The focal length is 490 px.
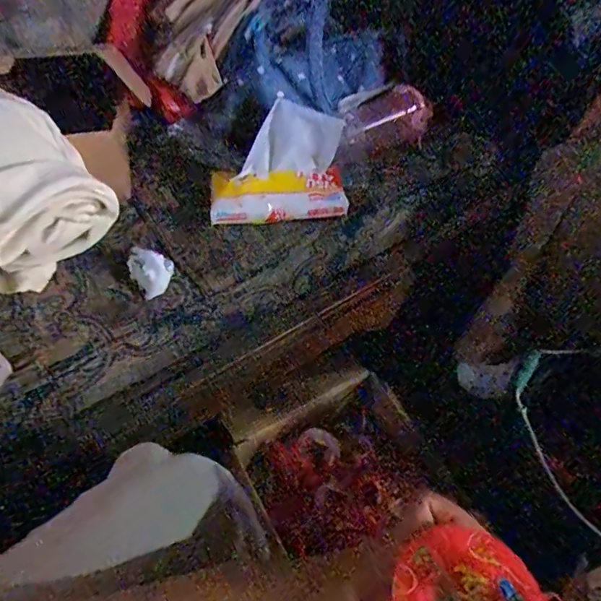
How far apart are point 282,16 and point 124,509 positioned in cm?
68.5

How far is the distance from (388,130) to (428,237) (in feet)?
0.58

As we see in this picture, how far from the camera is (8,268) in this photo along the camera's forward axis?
520mm

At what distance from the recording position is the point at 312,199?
2.065 feet

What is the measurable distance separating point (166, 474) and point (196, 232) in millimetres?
332

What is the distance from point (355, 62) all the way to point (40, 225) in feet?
1.69

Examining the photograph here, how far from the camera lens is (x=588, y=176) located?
637mm

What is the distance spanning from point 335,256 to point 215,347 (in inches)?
7.66

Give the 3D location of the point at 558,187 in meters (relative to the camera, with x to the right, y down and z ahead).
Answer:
(0.346, -0.152, 0.657)

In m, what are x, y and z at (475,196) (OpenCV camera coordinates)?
(0.251, -0.149, 0.703)

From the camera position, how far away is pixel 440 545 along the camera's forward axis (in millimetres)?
248

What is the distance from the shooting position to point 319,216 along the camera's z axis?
0.63 metres

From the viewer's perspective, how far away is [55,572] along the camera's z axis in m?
0.29

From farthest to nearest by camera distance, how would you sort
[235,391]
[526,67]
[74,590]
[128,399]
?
[526,67], [235,391], [128,399], [74,590]

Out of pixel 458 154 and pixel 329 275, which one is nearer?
pixel 329 275

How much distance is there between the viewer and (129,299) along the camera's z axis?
0.55 meters

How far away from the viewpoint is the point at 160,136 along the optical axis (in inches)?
28.70

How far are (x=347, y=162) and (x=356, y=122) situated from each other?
0.257 feet

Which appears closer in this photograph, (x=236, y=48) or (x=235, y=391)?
(x=235, y=391)

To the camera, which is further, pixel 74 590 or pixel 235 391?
pixel 235 391

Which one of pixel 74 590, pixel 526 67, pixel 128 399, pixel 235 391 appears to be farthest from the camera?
pixel 526 67

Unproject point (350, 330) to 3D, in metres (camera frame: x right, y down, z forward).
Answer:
(0.070, 0.042, 0.687)

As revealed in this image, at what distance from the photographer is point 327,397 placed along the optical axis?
0.71m
